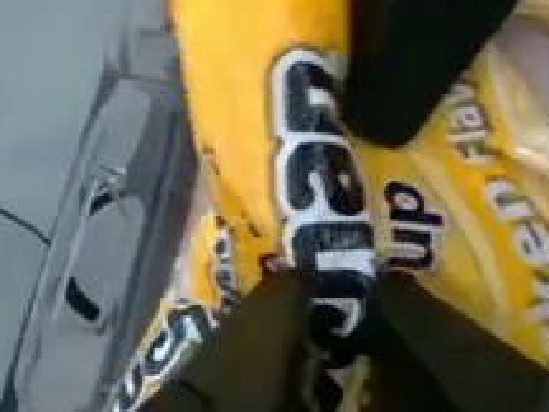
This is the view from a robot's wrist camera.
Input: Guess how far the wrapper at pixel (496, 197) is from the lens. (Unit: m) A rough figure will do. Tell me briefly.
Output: It's 0.12 m away.
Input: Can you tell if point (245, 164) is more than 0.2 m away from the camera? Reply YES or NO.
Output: NO
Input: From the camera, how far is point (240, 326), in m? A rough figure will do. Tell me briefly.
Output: Depth: 0.09 m.
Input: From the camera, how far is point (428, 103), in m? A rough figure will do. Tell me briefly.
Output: Estimated at 0.12 m.
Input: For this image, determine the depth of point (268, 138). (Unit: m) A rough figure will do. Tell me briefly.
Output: Its depth is about 0.11 m.
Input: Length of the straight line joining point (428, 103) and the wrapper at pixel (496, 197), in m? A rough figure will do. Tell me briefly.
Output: Around 0.02 m.
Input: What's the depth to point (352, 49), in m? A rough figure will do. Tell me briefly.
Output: About 0.12 m.
